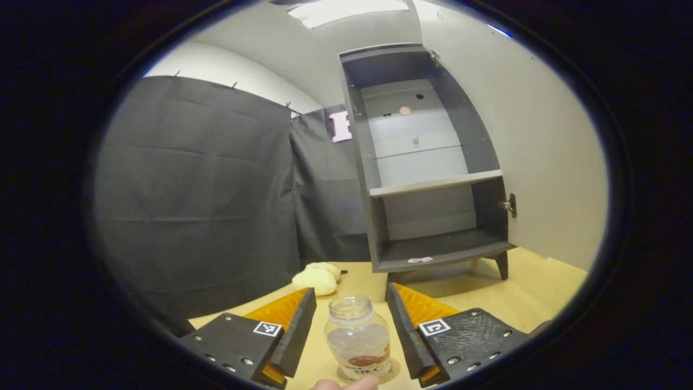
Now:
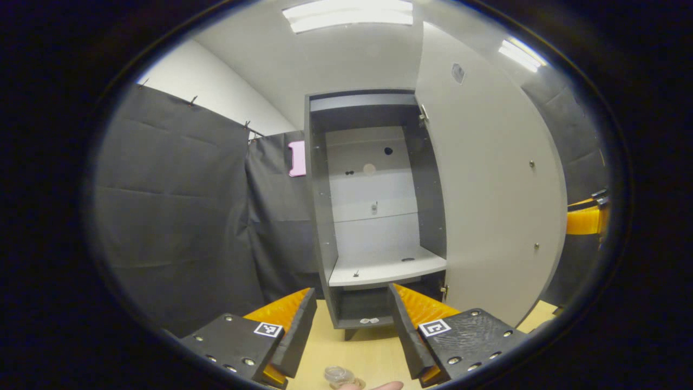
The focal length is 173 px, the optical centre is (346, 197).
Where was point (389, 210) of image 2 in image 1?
[430, 144]
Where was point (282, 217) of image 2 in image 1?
[327, 177]
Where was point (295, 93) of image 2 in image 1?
[328, 80]
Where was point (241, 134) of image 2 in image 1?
[283, 112]
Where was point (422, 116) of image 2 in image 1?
[433, 55]
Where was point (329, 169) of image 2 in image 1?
[367, 114]
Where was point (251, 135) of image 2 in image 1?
[293, 114]
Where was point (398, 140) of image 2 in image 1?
[427, 88]
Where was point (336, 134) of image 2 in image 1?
[370, 88]
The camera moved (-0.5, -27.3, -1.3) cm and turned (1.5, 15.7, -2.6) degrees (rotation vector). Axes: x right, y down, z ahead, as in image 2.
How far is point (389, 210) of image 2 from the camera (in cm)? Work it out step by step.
Same point in image 1: (430, 144)
Lens distortion: too large to triangulate
Depth ≈ 70.1 cm
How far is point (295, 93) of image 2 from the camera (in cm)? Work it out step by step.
Same point in image 1: (328, 80)
Lens distortion: too large to triangulate
Depth ≈ 220.3 cm
